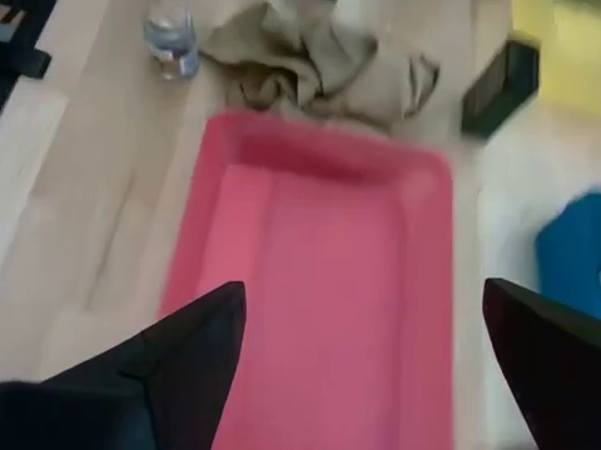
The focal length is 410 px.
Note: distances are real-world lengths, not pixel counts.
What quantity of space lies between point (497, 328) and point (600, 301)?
0.354 meters

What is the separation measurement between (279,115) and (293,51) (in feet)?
0.188

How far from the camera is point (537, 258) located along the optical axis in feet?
1.175

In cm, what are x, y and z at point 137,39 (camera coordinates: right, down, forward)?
(-15.1, -17.3, 38.4)

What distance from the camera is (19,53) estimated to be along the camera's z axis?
355mm

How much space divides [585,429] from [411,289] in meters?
0.266

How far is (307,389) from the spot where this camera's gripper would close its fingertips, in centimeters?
21.5

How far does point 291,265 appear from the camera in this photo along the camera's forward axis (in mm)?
328

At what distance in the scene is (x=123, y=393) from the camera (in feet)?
0.179

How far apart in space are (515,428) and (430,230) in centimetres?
17.0

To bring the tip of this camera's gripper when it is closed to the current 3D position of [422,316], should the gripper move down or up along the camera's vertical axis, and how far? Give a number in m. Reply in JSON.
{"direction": "down", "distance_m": 0.051}

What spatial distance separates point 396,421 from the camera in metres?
0.297

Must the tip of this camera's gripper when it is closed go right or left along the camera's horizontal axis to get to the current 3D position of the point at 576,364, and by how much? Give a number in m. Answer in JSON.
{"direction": "right", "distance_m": 0.031}

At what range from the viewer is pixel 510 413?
31.0 centimetres

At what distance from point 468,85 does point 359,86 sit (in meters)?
0.187

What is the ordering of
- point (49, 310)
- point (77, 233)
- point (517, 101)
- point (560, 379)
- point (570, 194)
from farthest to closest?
1. point (570, 194)
2. point (517, 101)
3. point (77, 233)
4. point (49, 310)
5. point (560, 379)

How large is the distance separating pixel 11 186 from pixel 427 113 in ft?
1.141

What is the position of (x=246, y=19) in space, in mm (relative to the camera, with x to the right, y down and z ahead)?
(-50, -189, 374)

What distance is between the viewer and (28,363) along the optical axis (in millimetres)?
279

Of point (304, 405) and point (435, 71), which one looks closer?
point (304, 405)

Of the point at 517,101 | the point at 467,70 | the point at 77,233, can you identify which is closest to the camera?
the point at 77,233

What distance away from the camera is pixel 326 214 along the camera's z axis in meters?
0.348

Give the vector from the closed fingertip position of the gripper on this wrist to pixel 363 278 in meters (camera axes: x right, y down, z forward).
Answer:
(0.036, 0.025, 0.225)

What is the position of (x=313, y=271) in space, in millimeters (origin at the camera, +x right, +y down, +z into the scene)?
(11, 38, 329)

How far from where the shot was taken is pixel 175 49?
342 millimetres

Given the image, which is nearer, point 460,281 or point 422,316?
point 422,316

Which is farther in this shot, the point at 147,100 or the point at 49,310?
the point at 147,100
